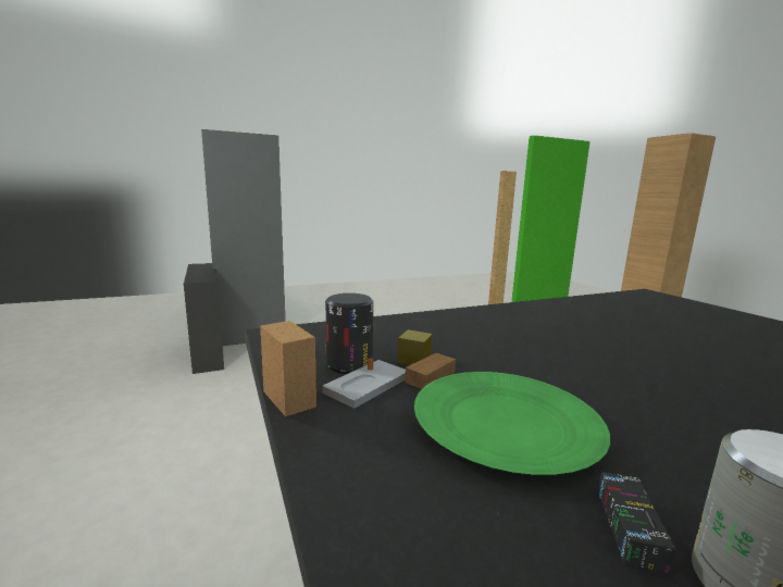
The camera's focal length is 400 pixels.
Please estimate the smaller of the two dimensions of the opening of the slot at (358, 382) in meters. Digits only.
0.030

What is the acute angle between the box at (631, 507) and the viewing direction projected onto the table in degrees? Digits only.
13

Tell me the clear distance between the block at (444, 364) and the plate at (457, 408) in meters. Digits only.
0.010

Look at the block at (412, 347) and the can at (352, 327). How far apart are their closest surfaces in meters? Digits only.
0.041

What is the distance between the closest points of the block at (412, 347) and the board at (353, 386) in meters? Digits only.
0.031

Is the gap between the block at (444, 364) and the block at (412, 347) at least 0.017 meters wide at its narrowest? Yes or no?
No

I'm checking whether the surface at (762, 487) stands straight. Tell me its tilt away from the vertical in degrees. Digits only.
0

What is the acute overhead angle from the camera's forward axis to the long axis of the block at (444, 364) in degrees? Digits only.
40

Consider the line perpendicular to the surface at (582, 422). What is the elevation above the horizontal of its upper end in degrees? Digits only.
75

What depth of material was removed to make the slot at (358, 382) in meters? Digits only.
0.003

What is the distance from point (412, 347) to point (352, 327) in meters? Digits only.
0.108

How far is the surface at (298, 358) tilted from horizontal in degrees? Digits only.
90

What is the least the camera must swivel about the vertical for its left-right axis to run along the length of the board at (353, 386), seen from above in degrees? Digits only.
51

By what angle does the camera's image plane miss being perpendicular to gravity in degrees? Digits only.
76

